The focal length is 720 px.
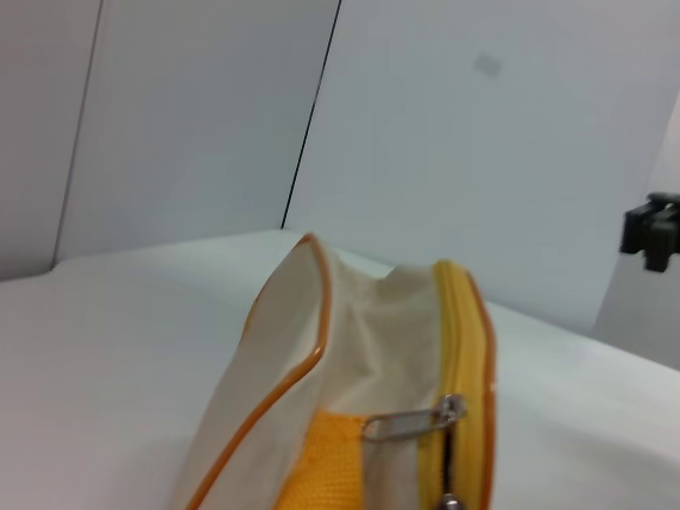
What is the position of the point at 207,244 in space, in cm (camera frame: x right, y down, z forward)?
(-14.1, -1.1, 76.9)

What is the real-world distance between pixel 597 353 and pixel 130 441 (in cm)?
54.9

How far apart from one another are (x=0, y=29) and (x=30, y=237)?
0.519ft

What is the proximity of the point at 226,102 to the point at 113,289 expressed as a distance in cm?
26.4

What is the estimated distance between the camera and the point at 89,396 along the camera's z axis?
0.386 meters

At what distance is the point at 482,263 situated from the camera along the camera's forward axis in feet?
2.865

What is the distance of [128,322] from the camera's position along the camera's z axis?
502 millimetres

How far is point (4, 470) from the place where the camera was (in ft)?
1.000

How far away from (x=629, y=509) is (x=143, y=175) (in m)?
0.467

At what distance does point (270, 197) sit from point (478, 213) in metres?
0.255

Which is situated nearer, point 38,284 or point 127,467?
point 127,467

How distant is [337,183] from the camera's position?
93.0 centimetres

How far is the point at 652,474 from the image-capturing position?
19.31 inches

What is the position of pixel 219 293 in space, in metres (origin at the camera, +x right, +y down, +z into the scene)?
(-0.104, 0.033, 0.620)

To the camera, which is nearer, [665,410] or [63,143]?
[63,143]

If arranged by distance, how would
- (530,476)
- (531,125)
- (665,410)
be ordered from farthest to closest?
(531,125) → (665,410) → (530,476)

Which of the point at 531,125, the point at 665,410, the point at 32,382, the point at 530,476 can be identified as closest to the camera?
the point at 32,382

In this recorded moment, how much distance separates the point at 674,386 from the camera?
0.715 m

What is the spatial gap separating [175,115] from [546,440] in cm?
42.2

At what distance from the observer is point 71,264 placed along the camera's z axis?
0.585 metres

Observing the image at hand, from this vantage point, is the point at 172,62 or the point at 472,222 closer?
the point at 172,62

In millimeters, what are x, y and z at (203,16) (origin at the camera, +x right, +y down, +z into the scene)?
(-124, -217, 657)

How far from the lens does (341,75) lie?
2.979 feet
